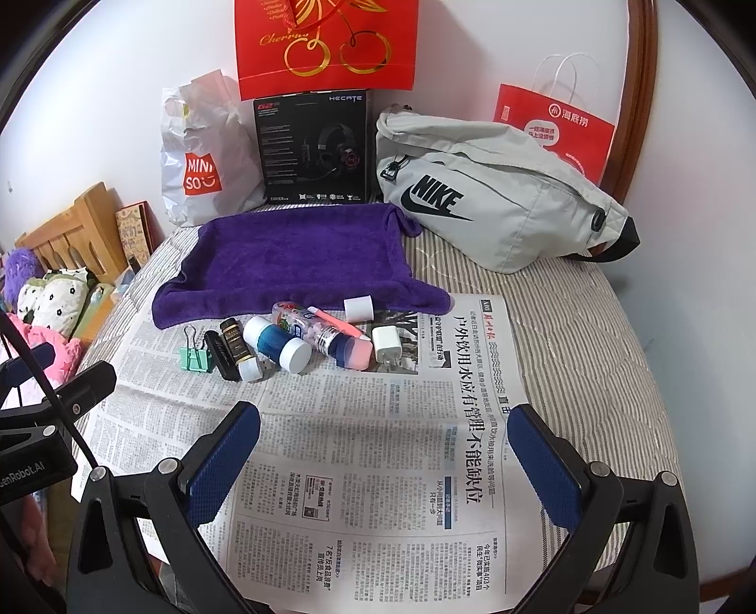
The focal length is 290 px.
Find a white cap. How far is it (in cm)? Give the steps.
Position in the image: (295, 354)
Opposite edges: (286, 370), (304, 341)
Size in pixels = √((304 - 286)² + (370 - 341)²) = 34 px
True size ≈ 3.4 cm
Distance from the camera = focal length × true size / size in pixels = 290 × 3.4 / 34 = 29.0 cm
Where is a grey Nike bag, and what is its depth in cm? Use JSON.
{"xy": [478, 184], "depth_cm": 35.9}
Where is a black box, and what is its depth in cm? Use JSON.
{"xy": [316, 139], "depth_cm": 43.6}
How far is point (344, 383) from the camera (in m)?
0.289
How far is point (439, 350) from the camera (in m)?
0.317
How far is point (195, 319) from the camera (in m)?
0.334
